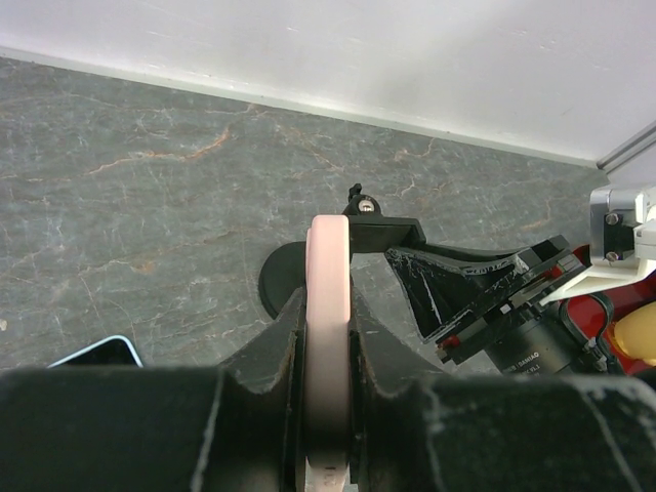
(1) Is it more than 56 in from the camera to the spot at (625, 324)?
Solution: no
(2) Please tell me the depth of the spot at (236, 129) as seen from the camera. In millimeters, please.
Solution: The camera is 543 mm from the spot at (236, 129).
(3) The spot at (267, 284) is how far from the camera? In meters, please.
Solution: Close to 0.442 m.
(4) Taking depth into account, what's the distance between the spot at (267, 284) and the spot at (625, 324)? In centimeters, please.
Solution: Around 53.6 cm, point to point.
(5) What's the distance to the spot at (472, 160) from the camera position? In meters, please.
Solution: It's about 0.689 m away.
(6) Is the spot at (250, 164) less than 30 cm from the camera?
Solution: no
